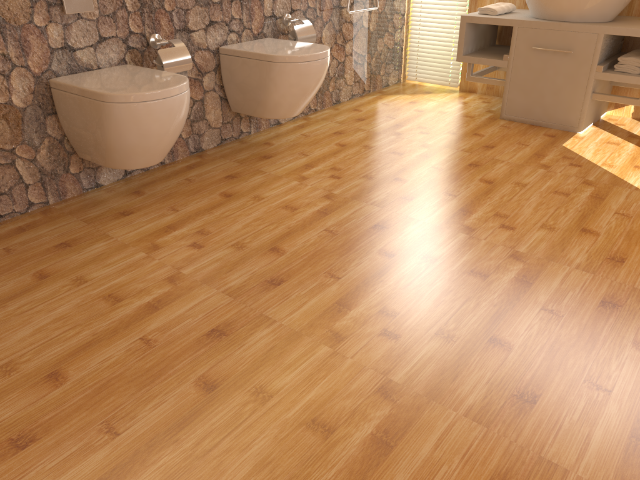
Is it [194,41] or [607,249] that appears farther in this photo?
[194,41]

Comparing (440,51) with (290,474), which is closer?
(290,474)

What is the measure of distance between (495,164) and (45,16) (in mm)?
2050

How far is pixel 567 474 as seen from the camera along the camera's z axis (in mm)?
1153

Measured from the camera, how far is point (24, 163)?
7.17 feet

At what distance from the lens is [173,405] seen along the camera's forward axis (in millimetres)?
1334

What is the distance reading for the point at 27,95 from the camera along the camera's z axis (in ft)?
6.95

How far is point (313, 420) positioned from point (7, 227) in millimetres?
1569

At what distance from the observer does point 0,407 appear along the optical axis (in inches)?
52.6

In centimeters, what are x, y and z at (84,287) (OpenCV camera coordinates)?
(-76, 15, 179)

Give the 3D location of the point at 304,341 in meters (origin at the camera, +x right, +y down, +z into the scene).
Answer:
(-0.04, 0.28, 1.54)

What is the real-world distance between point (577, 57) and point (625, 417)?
2.30 metres

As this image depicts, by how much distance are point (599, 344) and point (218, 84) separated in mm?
2130

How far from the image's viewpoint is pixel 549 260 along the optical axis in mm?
1908

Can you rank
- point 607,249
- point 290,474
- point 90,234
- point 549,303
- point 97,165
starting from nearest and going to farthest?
point 290,474, point 549,303, point 607,249, point 90,234, point 97,165

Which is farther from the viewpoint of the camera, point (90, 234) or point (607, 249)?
point (90, 234)

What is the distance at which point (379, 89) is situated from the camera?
4.01 m

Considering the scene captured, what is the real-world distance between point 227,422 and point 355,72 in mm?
2924

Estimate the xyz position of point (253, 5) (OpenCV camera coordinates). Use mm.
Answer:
(-343, -1208, 2860)

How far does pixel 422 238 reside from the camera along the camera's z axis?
6.76 ft

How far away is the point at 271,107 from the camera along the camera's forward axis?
9.01 ft

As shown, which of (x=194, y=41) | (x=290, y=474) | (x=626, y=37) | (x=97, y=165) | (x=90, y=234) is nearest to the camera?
(x=290, y=474)

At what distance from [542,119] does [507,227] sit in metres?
1.39
